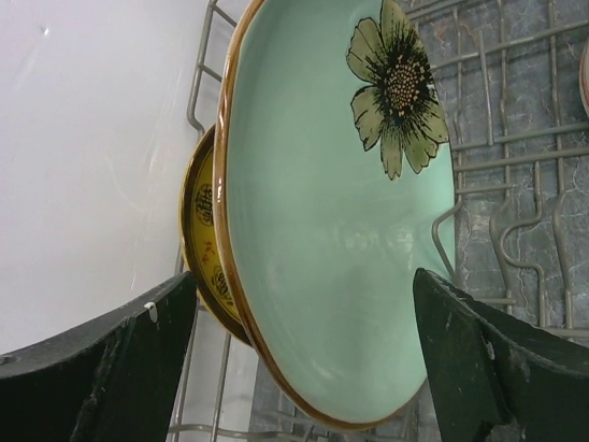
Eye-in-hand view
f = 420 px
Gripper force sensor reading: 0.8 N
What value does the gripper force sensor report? 0.8 N
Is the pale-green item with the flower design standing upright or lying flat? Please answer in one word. Upright
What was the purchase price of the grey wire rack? The purchase price of the rack cannot be determined from the photo.
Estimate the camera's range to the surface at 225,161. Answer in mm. Around 116 mm
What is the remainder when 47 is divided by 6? The remainder when 47 is divided by 6 is 5.
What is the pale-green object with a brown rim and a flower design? A plate
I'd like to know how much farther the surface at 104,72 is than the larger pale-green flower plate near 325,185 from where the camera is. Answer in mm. Around 113 mm
